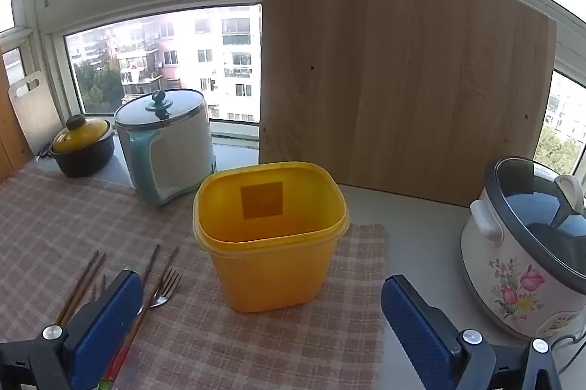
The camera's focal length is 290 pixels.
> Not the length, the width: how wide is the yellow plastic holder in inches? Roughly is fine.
5 in.
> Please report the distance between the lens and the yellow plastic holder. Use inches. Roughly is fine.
15 in.
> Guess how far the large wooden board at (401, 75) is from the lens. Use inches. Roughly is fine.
16 in.
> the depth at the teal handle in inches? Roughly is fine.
16 in.
